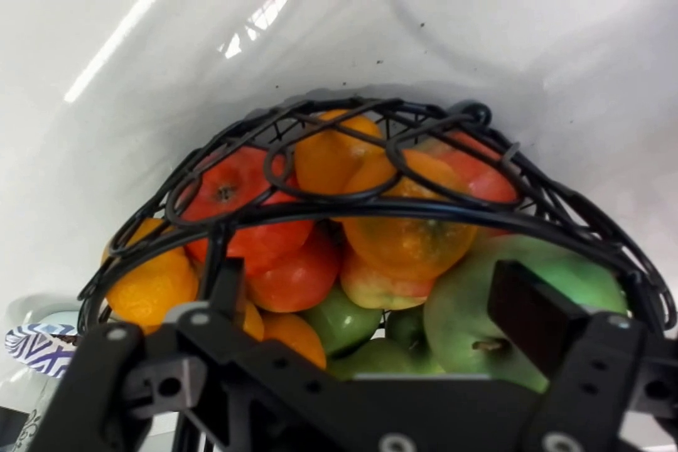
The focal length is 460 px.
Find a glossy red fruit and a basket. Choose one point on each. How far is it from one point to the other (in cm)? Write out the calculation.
Glossy red fruit: pixel (292, 280), depth ≈ 22.4 cm
Basket: pixel (364, 208), depth ≈ 15.3 cm
Offset across the image ≈ 3.9 cm
Depth offset = 22.4 − 15.3 = 7.1 cm
Total distance = √(offset across the image² + depth offset²) = √(3.9² + 7.1²) = 8.1 cm
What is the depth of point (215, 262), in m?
0.155
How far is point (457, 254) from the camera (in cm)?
18.5
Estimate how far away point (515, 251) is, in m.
0.181
